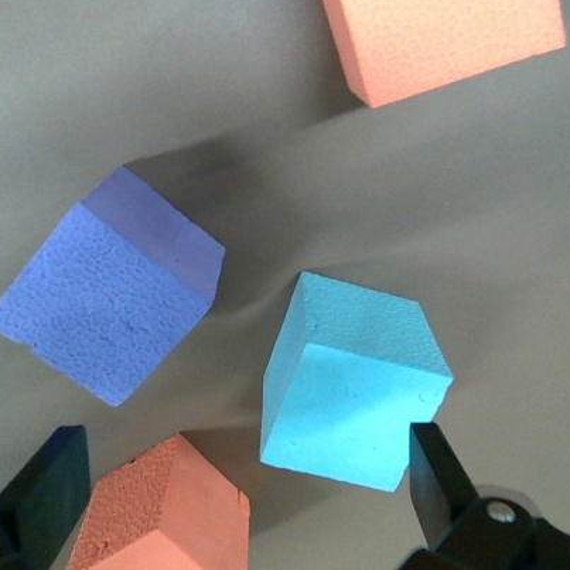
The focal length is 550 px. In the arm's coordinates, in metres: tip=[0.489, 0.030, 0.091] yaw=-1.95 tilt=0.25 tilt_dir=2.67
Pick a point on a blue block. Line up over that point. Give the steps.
Blue block: pixel (354, 379)
Spot straight below the gripper: (265, 286)
Error right in the image ≈ 0.035 m
Error up in the image ≈ -0.010 m
Image right, in the arm's axes = (cos(yaw), sin(yaw)) = (cos(-1.95), sin(-1.95)) = (-0.370, -0.929)
Image up, in the arm's axes = (-sin(yaw), cos(yaw)) = (0.929, -0.370)
Move = error right * image right + error up * image up = 0.035 * (-0.370, -0.929) + (-0.010) * (0.929, -0.370) = (-0.022, -0.029) m
Target = tip + move = (0.489, 0.030) + (-0.022, -0.029) = (0.467, 0.001) m
Length of the move = sqrt((-0.022)^2 + (-0.029)^2) = 0.036 m
Lined up already (within 0.02 m)? 0.036 >= 0.02, so no
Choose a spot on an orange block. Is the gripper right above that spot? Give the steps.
Orange block: pixel (161, 514)
Spot straight below the gripper: (265, 286)
Error right in the image ≈ -0.046 m
Error up in the image ≈ -0.090 m
Image right, in the arm's axes = (cos(yaw), sin(yaw)) = (cos(-1.95), sin(-1.95)) = (-0.370, -0.929)
Image up, in the arm's axes = (-sin(yaw), cos(yaw)) = (0.929, -0.370)
Move = error right * image right + error up * image up = -0.046 * (-0.370, -0.929) + (-0.090) * (0.929, -0.370) = (-0.067, 0.076) m
Target = tip + move = (0.489, 0.030) + (-0.067, 0.076) = (0.422, 0.106) m
Length of the move = sqrt((-0.067)^2 + 0.076^2) = 0.101 m
Lined up (within 0.02 m)? 0.101 >= 0.02, so no
